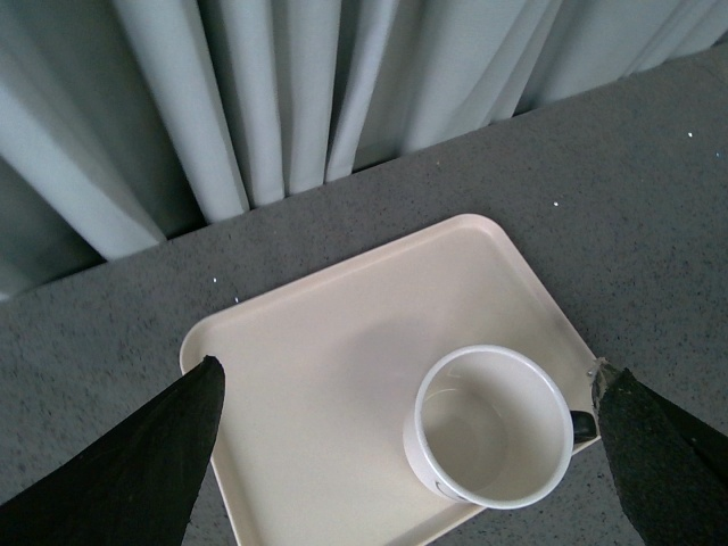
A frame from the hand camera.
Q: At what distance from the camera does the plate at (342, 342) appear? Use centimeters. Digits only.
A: 37.6
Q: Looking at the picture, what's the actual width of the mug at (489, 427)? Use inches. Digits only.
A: 3.7
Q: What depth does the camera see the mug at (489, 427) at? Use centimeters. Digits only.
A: 34.7
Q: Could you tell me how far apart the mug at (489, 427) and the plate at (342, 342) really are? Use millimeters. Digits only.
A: 132
